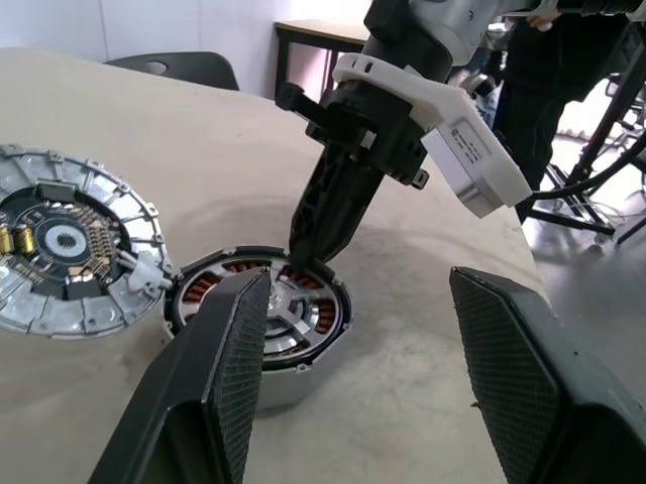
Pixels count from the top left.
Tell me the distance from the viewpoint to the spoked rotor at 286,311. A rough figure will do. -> The spoked rotor at 286,311 sits about 19 cm away.
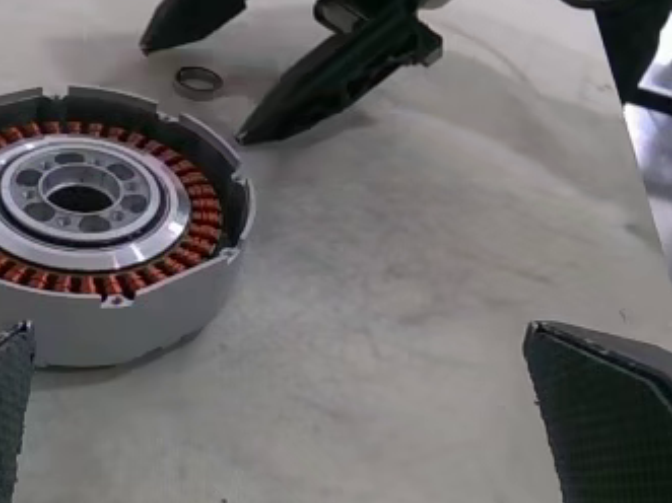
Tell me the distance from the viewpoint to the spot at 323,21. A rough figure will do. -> The spot at 323,21 sits about 32 cm away.
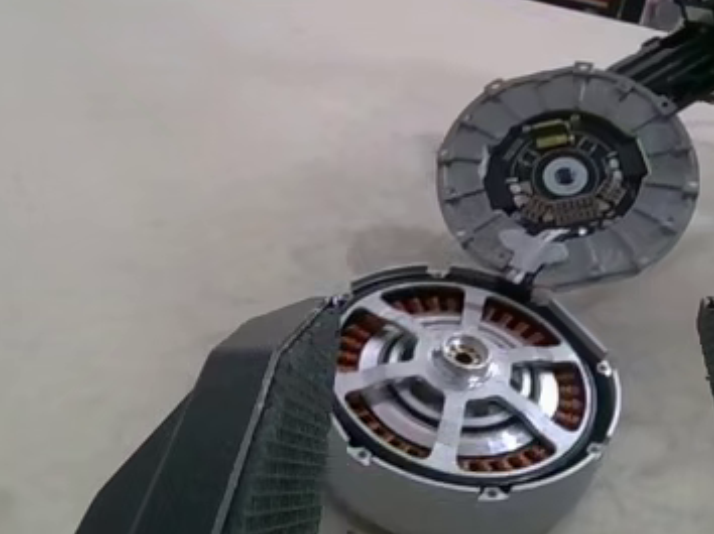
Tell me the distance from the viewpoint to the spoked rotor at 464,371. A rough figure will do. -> The spoked rotor at 464,371 sits about 21 cm away.
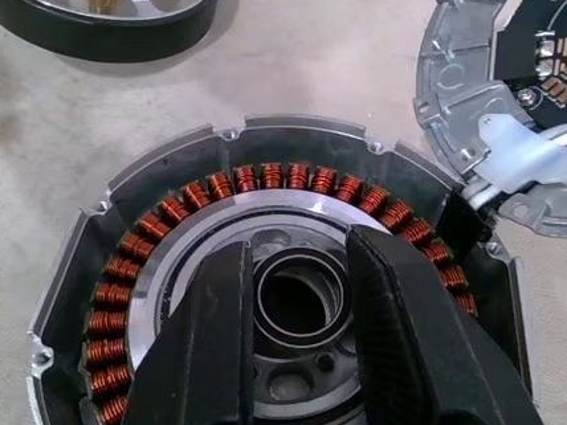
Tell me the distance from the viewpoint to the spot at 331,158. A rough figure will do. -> The spot at 331,158 sits about 12 cm away.
